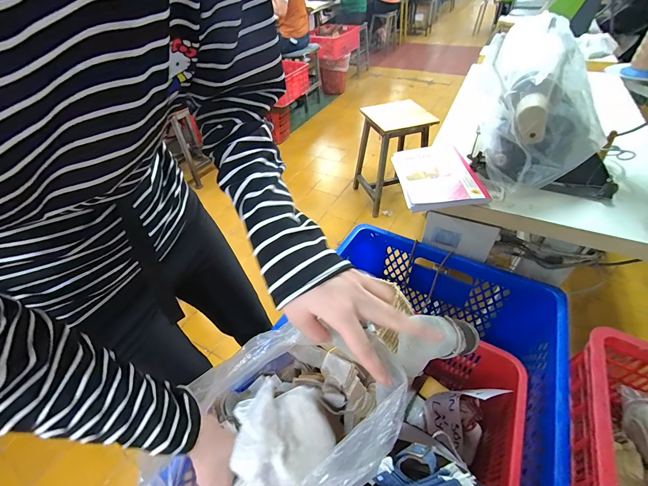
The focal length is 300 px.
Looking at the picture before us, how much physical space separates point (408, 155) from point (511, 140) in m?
0.238

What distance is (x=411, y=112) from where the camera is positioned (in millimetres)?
1575

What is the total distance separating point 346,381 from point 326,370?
1.77 inches

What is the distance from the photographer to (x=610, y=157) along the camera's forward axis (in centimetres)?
67.7

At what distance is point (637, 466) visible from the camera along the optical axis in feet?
1.428

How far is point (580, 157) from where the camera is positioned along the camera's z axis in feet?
1.874

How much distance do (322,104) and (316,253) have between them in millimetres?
2697

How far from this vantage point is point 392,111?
1699 mm

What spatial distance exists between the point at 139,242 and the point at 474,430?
0.789m

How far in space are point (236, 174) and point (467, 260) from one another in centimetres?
57.5

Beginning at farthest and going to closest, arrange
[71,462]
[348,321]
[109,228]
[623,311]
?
1. [623,311]
2. [71,462]
3. [109,228]
4. [348,321]

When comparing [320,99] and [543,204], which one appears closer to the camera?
[543,204]

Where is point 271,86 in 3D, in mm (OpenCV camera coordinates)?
(-59, -178, 342)

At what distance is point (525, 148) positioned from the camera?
60.7cm

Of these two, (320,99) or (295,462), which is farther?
(320,99)

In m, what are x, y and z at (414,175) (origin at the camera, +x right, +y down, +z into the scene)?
(0.222, -0.165, 0.737)

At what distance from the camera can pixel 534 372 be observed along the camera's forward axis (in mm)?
576

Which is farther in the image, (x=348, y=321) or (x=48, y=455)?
(x=48, y=455)

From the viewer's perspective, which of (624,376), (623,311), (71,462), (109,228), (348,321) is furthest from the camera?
(623,311)

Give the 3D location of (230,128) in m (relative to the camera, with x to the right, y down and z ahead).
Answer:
(-0.098, -0.121, 0.315)

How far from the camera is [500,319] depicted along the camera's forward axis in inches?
28.59

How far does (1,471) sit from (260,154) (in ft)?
4.787

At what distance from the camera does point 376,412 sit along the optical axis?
0.282 meters
